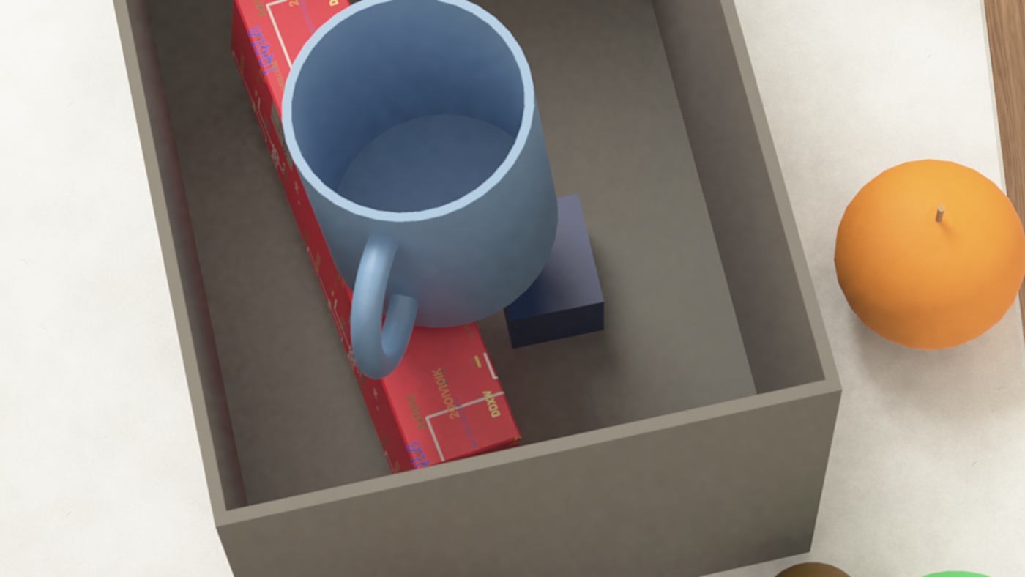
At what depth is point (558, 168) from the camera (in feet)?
3.946

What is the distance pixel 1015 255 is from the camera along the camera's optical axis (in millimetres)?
1133

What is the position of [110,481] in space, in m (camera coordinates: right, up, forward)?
(-0.148, -0.071, 1.163)

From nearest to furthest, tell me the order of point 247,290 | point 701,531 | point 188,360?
point 188,360 < point 701,531 < point 247,290

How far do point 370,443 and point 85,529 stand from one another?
109 millimetres

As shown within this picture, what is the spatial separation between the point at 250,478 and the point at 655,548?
15.9cm

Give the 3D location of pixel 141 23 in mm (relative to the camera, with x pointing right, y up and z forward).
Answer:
(-133, 95, 1135)

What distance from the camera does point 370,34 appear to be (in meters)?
1.061

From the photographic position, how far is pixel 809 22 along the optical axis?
4.024ft

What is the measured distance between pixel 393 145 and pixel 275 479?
0.133 meters

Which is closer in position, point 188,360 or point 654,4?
point 188,360

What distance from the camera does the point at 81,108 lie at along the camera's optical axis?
48.08 inches

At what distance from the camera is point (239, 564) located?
40.00 inches

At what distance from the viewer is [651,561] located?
1.113 m

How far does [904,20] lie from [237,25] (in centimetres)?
26.1

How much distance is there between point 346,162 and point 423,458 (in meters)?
0.110

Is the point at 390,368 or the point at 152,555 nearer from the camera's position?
the point at 390,368

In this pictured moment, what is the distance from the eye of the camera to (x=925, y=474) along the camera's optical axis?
1.156 meters

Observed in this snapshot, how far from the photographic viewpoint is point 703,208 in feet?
3.920

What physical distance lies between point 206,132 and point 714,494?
10.75 inches

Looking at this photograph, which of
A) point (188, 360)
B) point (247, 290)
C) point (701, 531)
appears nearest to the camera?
point (188, 360)

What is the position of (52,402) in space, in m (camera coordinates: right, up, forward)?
(-0.171, -0.042, 1.176)
